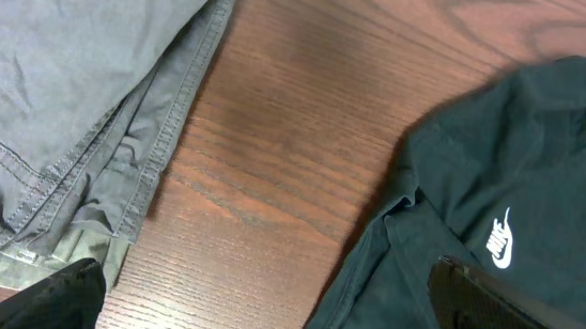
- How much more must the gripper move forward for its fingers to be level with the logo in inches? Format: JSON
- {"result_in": 6.1}
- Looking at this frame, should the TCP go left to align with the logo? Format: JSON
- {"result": false}
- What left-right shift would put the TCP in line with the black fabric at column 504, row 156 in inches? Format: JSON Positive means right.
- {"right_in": 8.0}
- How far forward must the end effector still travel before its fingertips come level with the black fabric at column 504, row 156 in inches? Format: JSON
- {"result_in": 7.7}
